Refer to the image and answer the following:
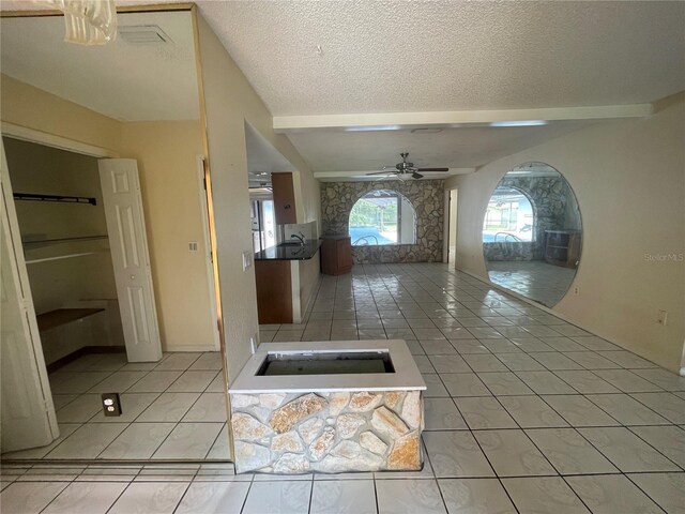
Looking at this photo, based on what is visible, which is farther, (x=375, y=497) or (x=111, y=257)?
(x=111, y=257)

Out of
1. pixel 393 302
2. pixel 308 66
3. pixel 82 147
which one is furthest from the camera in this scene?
pixel 393 302

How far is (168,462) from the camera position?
1.60m

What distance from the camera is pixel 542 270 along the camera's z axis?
4070mm

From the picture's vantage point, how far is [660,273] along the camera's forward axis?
8.08 ft

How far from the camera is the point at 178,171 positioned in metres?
2.48

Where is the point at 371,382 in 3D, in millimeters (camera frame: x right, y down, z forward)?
(164, 699, 1514)

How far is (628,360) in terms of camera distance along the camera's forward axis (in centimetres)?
261

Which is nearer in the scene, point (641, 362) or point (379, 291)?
point (641, 362)

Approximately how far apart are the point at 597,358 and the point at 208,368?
3.76 m

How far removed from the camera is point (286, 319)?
3.75 m

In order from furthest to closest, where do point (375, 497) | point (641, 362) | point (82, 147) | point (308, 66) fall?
point (641, 362), point (82, 147), point (308, 66), point (375, 497)

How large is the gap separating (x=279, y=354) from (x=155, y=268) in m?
1.65

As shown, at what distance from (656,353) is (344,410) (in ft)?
10.1

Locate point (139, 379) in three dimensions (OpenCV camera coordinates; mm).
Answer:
(-1796, 1085, 2410)

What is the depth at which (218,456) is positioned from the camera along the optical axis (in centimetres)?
163

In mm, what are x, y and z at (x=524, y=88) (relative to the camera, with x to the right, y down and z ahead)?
(1409, -1301, 2102)

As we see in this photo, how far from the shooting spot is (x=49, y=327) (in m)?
2.43

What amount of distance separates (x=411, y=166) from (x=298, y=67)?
309cm

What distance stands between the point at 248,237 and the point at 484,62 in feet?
6.16

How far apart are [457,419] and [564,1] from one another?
95.0 inches

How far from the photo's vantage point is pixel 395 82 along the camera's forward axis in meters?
1.98

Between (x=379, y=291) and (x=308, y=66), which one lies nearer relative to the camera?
(x=308, y=66)
